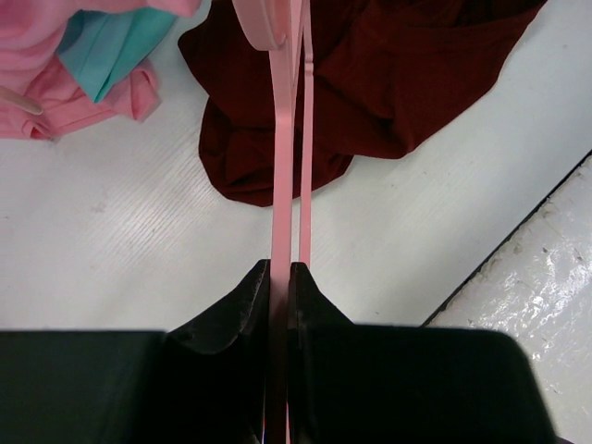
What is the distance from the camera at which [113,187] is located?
37.7cm

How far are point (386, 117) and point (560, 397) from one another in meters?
0.334

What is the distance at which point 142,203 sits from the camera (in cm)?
37.6

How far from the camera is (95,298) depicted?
14.88 inches

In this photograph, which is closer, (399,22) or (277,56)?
(277,56)

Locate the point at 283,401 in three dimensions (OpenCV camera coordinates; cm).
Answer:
(-0.3, 5.1, 10.4)

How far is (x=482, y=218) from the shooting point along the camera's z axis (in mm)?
368

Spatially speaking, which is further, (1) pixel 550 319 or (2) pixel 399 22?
(1) pixel 550 319

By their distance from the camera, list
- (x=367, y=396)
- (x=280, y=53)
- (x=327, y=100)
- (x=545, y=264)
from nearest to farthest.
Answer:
(x=367, y=396)
(x=280, y=53)
(x=327, y=100)
(x=545, y=264)

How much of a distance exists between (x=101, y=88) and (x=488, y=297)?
17.15 inches

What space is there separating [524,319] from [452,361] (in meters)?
0.412

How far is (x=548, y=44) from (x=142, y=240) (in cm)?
46.2

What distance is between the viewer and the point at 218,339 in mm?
72

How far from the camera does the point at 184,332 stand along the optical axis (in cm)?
7.7

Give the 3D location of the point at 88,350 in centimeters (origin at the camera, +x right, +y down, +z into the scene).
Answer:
(-1.9, 1.1, 3.3)

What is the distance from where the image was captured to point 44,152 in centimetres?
37.8

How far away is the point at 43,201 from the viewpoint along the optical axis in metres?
0.379

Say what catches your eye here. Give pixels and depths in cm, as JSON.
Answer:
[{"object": "table", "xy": [120, 213], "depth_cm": 37.7}]
